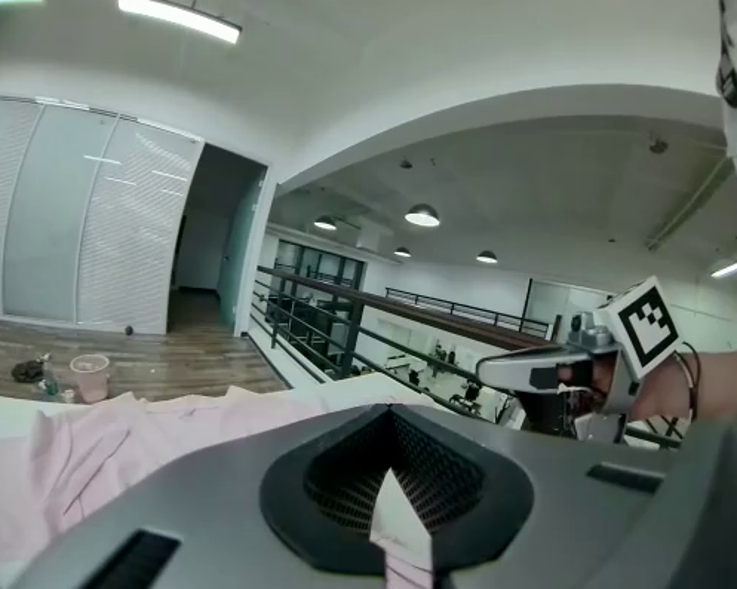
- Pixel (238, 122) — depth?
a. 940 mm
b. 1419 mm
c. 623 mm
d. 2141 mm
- d
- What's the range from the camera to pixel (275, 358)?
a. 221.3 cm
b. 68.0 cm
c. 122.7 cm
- a
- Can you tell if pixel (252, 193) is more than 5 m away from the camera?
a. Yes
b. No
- b
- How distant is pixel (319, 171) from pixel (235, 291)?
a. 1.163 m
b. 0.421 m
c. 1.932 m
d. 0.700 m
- c
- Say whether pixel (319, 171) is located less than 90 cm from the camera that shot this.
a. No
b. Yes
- a
